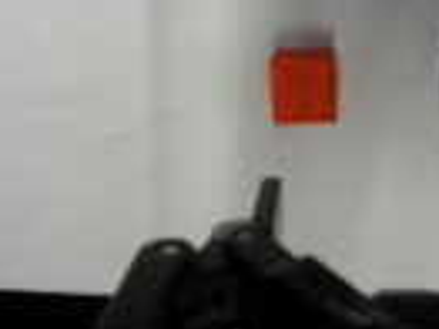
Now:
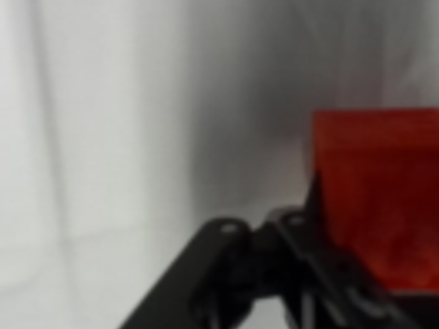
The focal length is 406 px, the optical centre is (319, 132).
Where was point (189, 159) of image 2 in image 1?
[223, 74]
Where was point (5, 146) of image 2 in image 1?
[134, 59]
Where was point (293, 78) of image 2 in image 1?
[278, 37]
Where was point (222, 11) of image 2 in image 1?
[245, 1]
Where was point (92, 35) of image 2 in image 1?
[181, 7]
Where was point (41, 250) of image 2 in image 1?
[146, 114]
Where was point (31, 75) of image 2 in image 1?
[151, 25]
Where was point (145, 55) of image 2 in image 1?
[206, 19]
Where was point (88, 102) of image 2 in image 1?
[176, 41]
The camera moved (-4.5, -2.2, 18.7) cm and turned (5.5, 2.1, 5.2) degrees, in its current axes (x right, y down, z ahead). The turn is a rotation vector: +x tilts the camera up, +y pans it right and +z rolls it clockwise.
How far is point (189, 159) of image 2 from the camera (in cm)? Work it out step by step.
Match in image 1: (223, 74)
Lens distortion: small
With the camera's turn undone = (223, 74) rotated by (-5.5, -2.1, -5.2) degrees = (205, 123)
Shift in y = 123 - 159 = -36 px
Pixels from centre = 123 - 132 = -9 px
Depth = (focal length × move down - pixels from centre × move ahead) / shift = (406 × (-2.2) - (-9) × 18.7) / (-36) = (-893.2 - (-168.3)) / (-36) = -724.9 / (-36) = 20.1 cm
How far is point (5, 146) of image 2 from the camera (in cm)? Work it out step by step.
Match in image 1: (134, 59)
Lens distortion: small
With the camera's turn undone = (134, 59) rotated by (-5.5, -2.1, -5.2) degrees = (114, 115)
Shift in x = 114 - 5 = 109 px
Pixels from centre = 114 - 319 = -205 px
Depth = (focal length × move right - pixels from centre × move ahead) / shift = (406 × (-4.5) - (-205) × 18.7) / 109 = (-1827 - (-3833.5)) / 109 = 2006.5 / 109 = 18.4 cm
